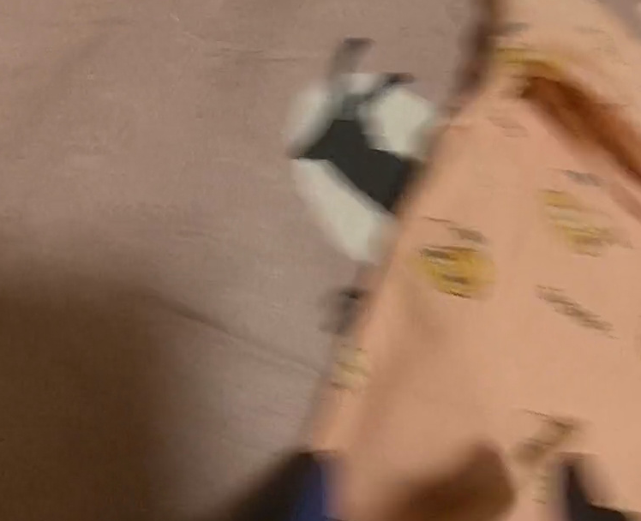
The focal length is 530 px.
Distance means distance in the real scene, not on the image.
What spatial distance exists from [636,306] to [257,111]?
171 millimetres

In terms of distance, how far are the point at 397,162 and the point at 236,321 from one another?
77 millimetres

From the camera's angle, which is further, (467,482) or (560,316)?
(560,316)

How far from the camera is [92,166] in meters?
0.126

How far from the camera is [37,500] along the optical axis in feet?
0.312

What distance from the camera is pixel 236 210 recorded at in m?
0.139

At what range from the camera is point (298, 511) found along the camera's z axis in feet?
0.301

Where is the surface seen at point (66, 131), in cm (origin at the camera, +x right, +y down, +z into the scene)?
(-6.9, -3.5, 12.6)

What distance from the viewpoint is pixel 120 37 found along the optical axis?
0.463 ft

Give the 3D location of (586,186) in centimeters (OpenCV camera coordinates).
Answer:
(11.4, -3.6, 20.9)

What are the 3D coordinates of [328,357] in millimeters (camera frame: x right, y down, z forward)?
(2, 25, 136)

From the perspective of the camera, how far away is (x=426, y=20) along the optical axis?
0.663 ft

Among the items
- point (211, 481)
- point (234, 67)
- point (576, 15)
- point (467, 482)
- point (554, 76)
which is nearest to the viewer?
point (211, 481)

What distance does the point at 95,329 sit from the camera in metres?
0.114

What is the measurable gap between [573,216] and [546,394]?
80 mm

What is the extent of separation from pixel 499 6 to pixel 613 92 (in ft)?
0.208

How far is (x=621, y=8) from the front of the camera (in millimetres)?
322

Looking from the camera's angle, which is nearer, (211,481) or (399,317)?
(211,481)

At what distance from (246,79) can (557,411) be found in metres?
0.148

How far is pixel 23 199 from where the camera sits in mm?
116

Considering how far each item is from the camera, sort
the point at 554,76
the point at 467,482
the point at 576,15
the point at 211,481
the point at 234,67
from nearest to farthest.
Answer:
the point at 211,481 → the point at 467,482 → the point at 234,67 → the point at 554,76 → the point at 576,15

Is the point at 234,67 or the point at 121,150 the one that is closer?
the point at 121,150

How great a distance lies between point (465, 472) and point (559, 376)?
5.5 cm
